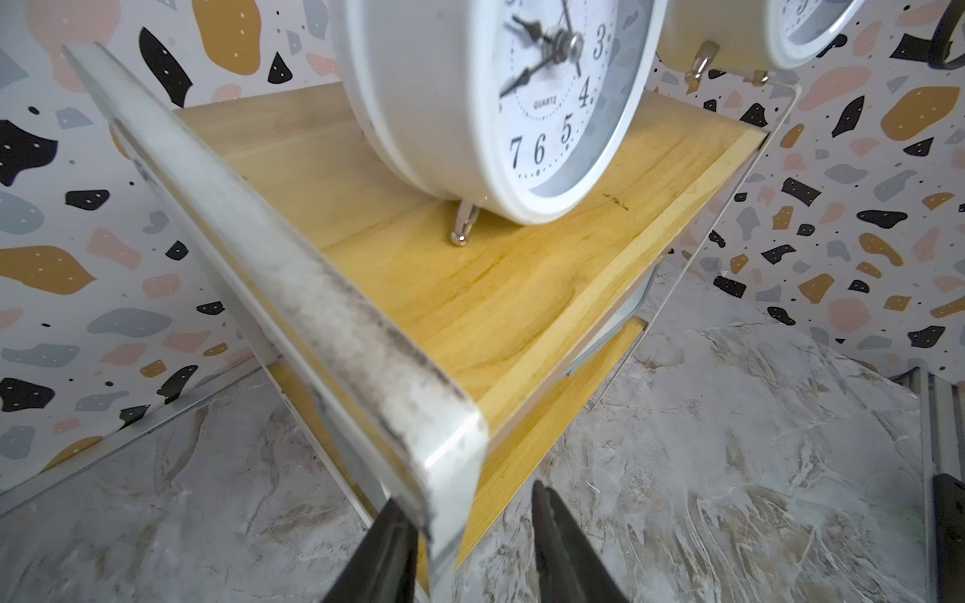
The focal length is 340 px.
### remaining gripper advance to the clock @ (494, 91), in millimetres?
16

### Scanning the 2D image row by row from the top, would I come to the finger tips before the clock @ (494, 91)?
no

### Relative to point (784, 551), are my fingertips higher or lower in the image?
higher

